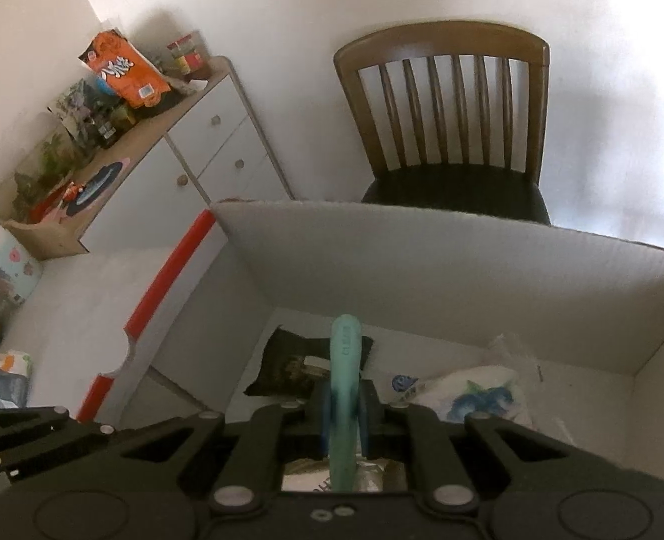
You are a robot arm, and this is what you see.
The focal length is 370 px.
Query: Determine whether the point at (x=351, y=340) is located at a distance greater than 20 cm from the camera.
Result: no
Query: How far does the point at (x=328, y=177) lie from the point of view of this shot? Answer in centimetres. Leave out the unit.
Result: 108.5
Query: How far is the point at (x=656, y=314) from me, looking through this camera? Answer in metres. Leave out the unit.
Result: 0.128
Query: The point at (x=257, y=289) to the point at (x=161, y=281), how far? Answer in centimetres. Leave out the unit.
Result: 8.7
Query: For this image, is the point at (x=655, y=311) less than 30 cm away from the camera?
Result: yes
